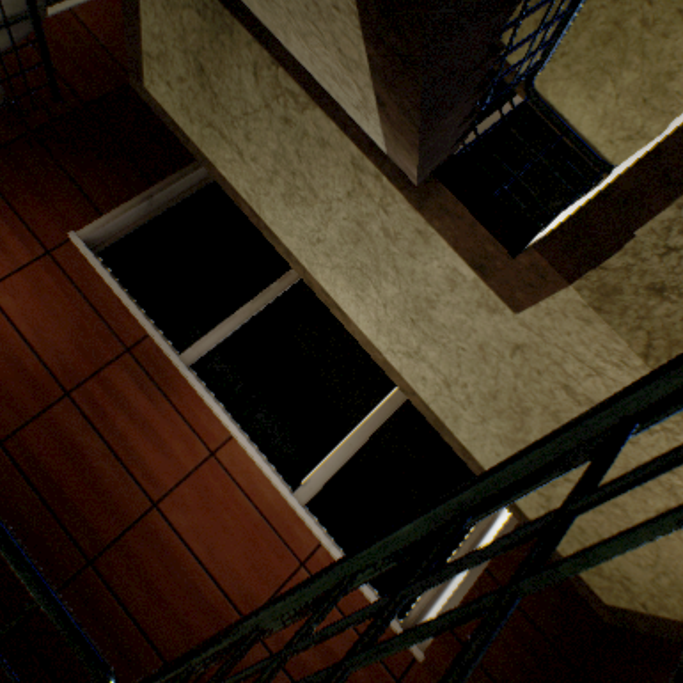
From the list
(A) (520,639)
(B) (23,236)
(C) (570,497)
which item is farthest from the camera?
(A) (520,639)

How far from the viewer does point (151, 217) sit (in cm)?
478

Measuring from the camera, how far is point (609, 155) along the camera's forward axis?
5.88 m

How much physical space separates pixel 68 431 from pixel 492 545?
3.89m

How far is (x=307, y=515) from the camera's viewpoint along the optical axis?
170 inches

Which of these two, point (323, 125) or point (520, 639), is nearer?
point (323, 125)

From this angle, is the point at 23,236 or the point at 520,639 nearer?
the point at 23,236

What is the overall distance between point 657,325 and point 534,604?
2.97 metres

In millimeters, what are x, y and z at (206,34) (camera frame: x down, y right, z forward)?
(-2013, -886, 3437)

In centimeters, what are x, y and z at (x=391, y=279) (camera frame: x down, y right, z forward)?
(-44, 33, 379)

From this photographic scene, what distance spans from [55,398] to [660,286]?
12.6 feet

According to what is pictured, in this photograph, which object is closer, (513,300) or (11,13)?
(513,300)

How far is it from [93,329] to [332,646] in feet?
9.23

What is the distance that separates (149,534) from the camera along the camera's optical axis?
13.4 ft

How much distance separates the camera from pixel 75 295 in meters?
4.31

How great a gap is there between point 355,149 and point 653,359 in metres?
1.84

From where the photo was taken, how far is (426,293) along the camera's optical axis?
3.59 metres

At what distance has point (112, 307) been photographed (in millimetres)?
4363

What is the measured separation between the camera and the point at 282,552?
4308 mm

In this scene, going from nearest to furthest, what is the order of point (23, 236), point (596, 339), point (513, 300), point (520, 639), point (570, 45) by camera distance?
1. point (596, 339)
2. point (513, 300)
3. point (23, 236)
4. point (520, 639)
5. point (570, 45)

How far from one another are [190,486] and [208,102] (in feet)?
9.21

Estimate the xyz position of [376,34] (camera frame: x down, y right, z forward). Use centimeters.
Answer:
(-77, 9, 132)

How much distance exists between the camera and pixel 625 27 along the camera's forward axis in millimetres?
4871
